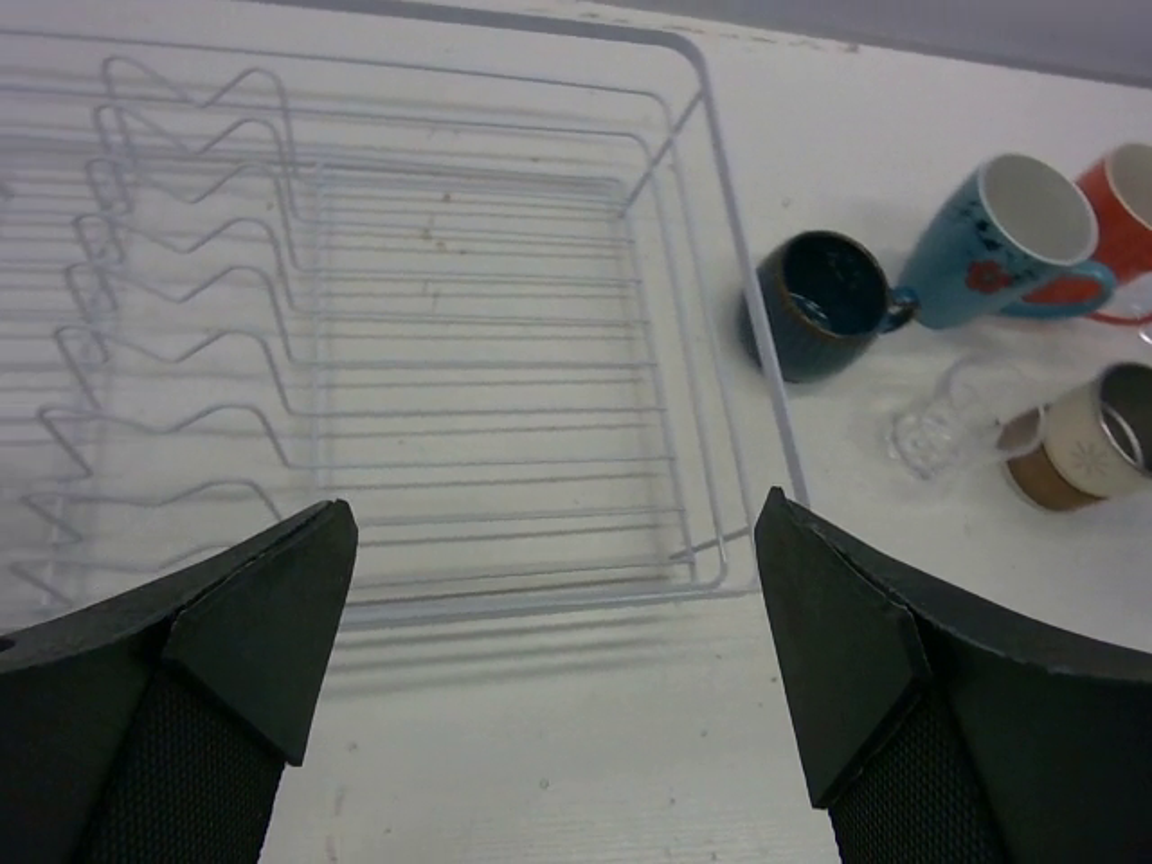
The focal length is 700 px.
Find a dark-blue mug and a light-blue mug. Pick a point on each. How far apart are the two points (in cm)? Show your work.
Dark-blue mug: at (830, 297), depth ≈ 44.9 cm
Light-blue mug: at (985, 256), depth ≈ 41.2 cm
Offset across the image ≈ 8.1 cm
Depth offset = 44.9 - 41.2 = 3.7 cm
Distance = sqrt(offset across the image^2 + depth offset^2) = sqrt(8.1^2 + 3.7^2) = 8.9 cm
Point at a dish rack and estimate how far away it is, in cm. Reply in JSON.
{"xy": [409, 287], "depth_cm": 42.2}
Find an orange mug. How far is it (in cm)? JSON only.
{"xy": [1118, 184], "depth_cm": 46.7}
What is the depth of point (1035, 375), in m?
0.502
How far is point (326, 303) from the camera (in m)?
0.407
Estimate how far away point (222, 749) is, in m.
0.099
